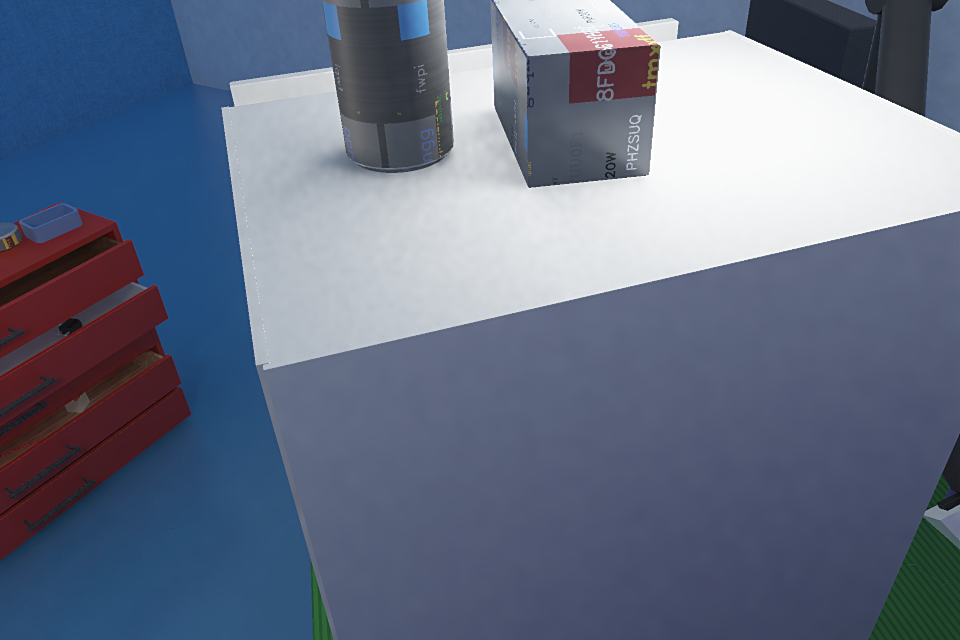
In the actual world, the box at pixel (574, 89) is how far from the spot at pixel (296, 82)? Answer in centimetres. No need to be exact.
31 centimetres.

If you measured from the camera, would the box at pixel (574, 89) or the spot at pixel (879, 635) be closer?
The box at pixel (574, 89).

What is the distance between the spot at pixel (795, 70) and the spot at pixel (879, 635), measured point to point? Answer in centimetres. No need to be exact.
58 centimetres.

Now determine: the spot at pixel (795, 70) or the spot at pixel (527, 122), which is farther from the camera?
The spot at pixel (795, 70).

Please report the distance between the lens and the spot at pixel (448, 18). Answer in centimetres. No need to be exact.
325 centimetres.

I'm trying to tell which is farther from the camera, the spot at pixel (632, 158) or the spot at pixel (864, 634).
The spot at pixel (864, 634).

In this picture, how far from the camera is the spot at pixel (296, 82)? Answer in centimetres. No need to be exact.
63 centimetres.

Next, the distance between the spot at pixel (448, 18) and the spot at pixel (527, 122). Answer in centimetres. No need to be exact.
309 centimetres.

